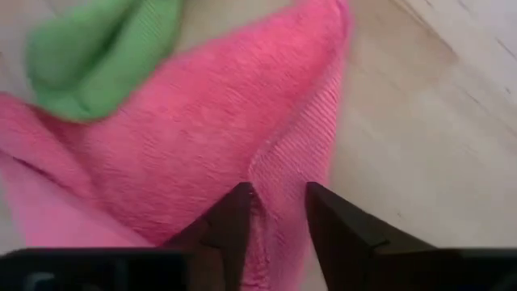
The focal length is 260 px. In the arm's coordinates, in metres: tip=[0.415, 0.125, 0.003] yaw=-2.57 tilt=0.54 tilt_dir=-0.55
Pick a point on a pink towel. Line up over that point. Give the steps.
Pink towel: at (279, 203)
Where the gripper would land: (284, 191)
Offset right in the picture ~ -0.002 m
Offset up in the picture ~ -0.005 m
Picture right, in the arm's axes = (cos(yaw), sin(yaw)) = (cos(-2.57), sin(-2.57)) = (-0.841, -0.541)
Picture up, in the arm's axes = (-sin(yaw), cos(yaw)) = (0.541, -0.841)
Move = offset right * picture right + offset up * picture up = -0.002 * (-0.841, -0.541) + (-0.005) * (0.541, -0.841) = (-0.001, 0.005) m
Target = tip + move = (0.415, 0.125) + (-0.001, 0.005) = (0.414, 0.130) m
Length of the move = sqrt((-0.001)**2 + 0.005**2) = 0.005 m
Lined up before moving (within 0.02 m)? 0.005 < 0.02, so yes
